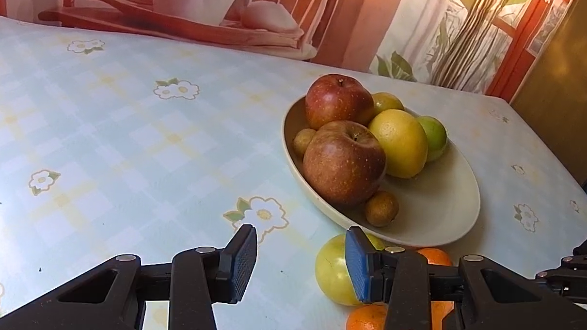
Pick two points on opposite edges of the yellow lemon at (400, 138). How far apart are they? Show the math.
Real span: about 6.1 cm
Edge pixels: (388, 109), (415, 174)
Apparent span = sqrt((415 - 388)^2 + (174 - 109)^2) = 70 px
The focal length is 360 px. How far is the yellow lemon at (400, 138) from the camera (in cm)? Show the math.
Distance = focal length * real span / apparent span = 360 * 6.1 / 70 = 31.4 cm
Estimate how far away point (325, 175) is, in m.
0.251
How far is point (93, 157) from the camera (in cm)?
24.7
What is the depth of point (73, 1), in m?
0.456
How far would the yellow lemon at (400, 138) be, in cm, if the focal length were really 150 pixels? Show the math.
Distance = focal length * real span / apparent span = 150 * 6.1 / 70 = 13.1 cm
